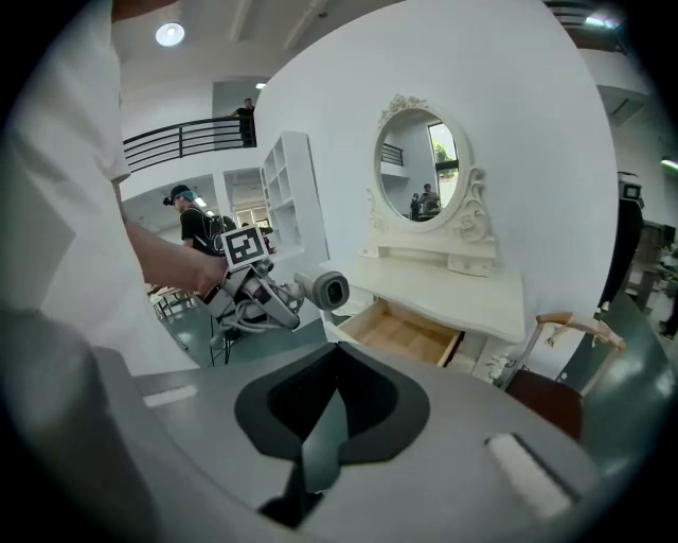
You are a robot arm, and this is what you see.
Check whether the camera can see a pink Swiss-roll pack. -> no
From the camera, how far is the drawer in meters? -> around 0.532 m
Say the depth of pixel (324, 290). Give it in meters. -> around 0.248 m
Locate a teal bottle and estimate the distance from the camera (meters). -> not found
